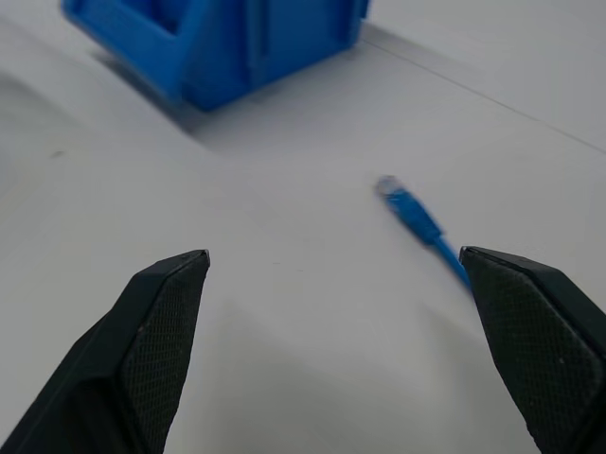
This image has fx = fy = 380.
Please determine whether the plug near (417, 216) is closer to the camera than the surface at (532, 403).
no

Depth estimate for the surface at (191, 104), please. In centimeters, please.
22.9 centimeters

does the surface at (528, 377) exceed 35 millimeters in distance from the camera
yes

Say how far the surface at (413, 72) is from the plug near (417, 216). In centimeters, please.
15.2 centimeters

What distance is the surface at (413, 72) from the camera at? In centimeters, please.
26.9 centimeters

